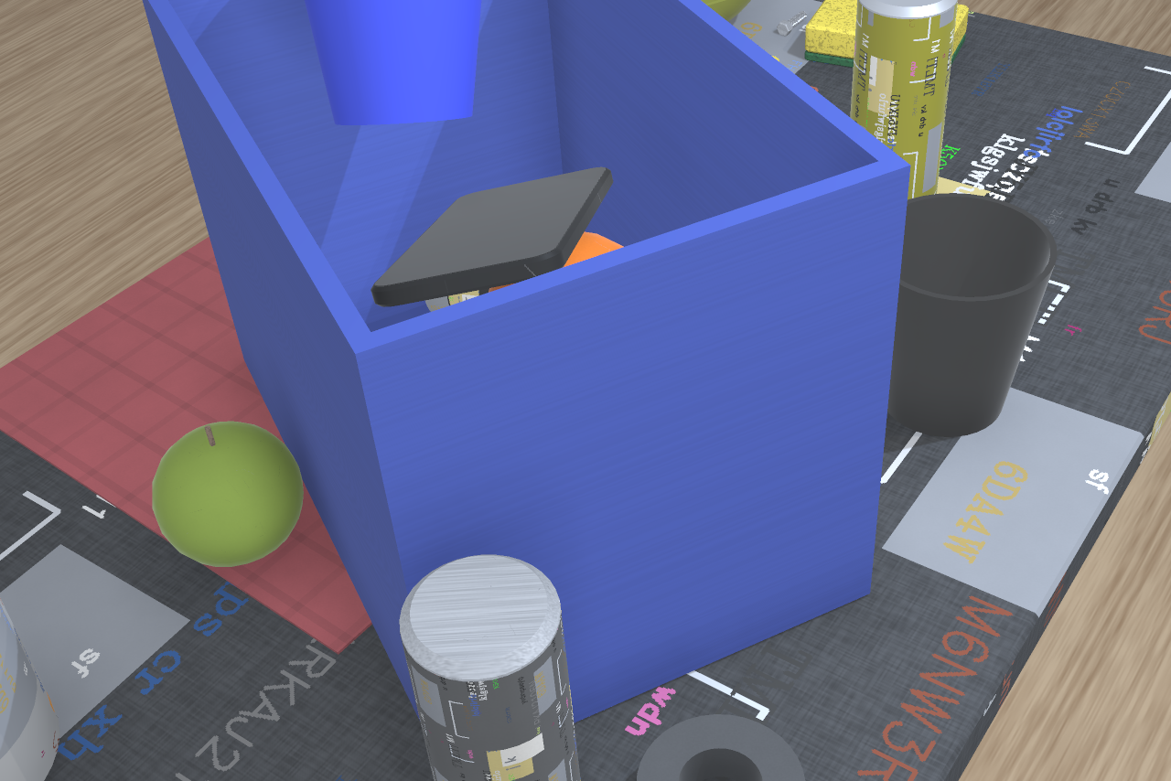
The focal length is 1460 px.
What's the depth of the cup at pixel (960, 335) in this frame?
About 66.1 centimetres.
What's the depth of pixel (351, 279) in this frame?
About 78.4 centimetres.
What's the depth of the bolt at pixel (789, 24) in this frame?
About 102.9 centimetres.
